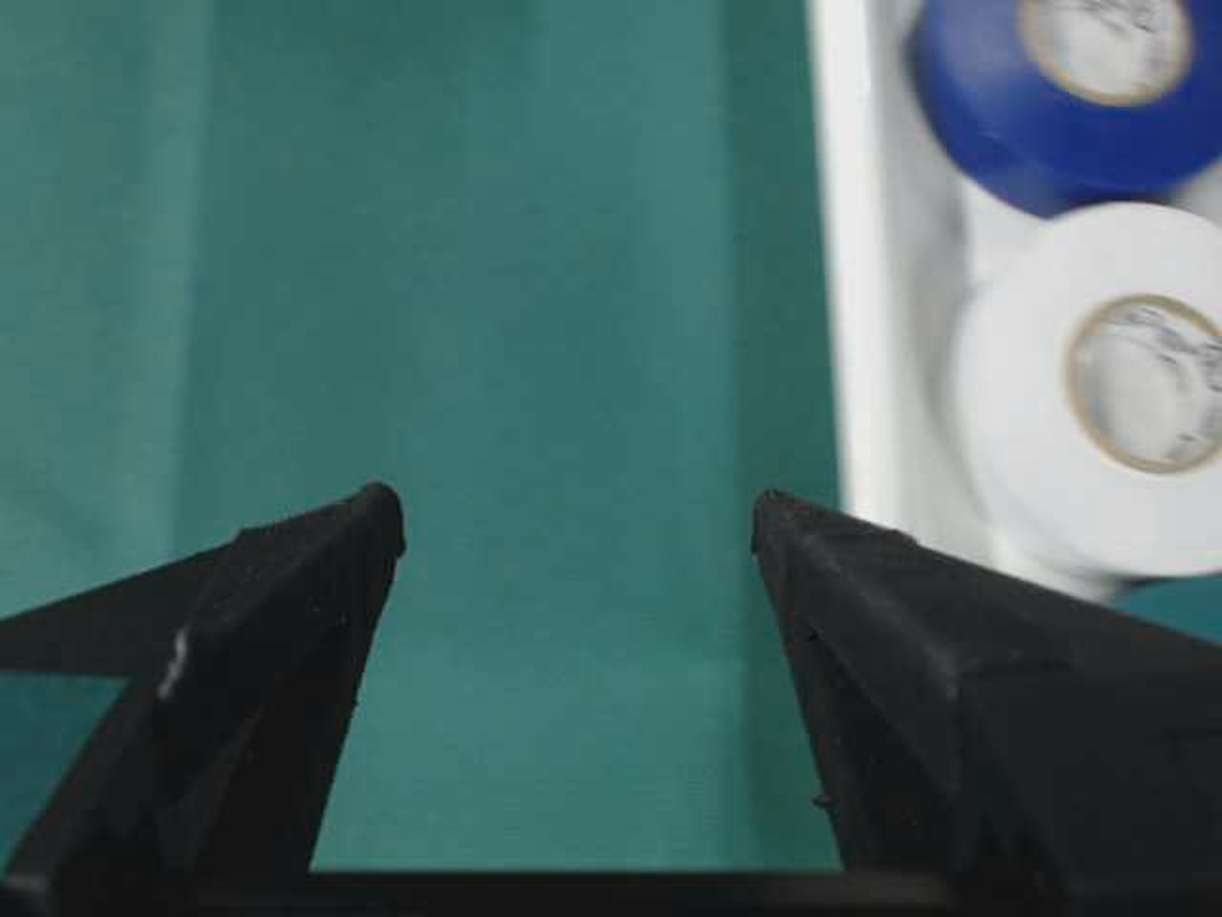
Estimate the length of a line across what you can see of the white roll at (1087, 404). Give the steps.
Physical size ≈ 7.5 cm
Endpoints: (1087, 209), (1087, 579)
Apparent size = 579 − 209 = 370 px
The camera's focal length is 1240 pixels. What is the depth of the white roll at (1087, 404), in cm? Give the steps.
Depth = focal length × physical size ÷ apparent size = 1240 × 7.5 ÷ 370 = 25.1 cm
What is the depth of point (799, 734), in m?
0.249
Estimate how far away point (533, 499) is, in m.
0.255
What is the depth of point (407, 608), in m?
0.249
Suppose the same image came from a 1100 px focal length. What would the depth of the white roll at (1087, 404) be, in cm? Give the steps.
Depth = focal length × physical size ÷ apparent size = 1100 × 7.5 ÷ 370 = 22.3 cm
